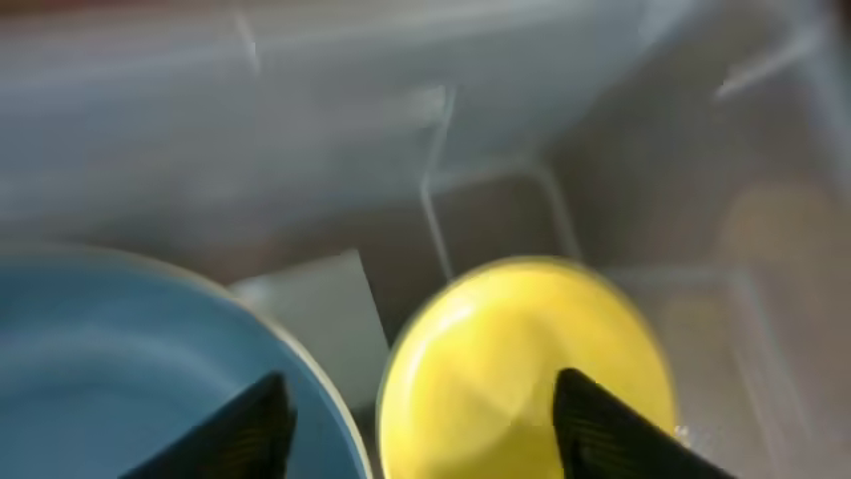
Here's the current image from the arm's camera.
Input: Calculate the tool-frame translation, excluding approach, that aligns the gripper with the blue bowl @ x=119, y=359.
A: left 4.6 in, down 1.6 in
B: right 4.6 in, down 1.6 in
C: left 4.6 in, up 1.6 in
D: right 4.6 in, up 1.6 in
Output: A
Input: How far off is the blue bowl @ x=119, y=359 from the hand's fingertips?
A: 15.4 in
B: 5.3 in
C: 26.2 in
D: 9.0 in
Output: B
